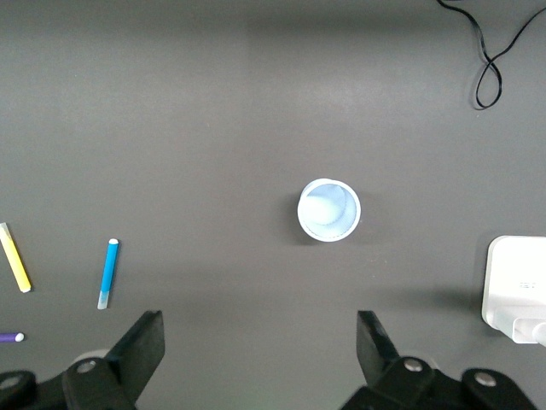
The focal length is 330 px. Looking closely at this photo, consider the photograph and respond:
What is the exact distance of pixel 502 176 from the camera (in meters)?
0.563

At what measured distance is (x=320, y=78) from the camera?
54.8 centimetres

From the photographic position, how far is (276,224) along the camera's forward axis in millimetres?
583

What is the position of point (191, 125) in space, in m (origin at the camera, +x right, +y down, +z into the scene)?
(-0.143, -0.137, 0.563)

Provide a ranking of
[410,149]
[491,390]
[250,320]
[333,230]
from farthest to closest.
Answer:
[250,320] > [410,149] > [333,230] > [491,390]

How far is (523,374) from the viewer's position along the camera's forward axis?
61.1cm

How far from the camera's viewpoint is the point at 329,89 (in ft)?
1.806

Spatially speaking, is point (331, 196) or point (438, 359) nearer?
point (331, 196)

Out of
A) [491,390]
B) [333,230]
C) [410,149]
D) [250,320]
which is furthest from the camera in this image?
[250,320]

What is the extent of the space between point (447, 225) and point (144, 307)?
568mm

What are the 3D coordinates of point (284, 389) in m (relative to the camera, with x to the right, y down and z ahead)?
(0.018, 0.349, 0.626)

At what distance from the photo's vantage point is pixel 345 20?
53.6 centimetres

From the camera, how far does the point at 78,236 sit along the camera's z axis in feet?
1.949

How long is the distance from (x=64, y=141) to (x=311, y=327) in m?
0.552

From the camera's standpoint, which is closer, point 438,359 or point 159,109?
point 159,109

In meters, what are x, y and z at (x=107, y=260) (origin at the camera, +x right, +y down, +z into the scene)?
(-0.302, 0.098, 0.589)

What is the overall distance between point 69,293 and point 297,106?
53.7 cm

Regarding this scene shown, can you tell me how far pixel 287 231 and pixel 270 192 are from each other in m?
0.074

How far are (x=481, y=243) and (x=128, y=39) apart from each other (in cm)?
70.2

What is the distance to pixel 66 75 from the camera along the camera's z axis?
1.826 feet

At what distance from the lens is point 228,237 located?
0.588 metres

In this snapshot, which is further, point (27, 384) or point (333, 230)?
point (333, 230)

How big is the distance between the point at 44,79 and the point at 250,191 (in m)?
0.399
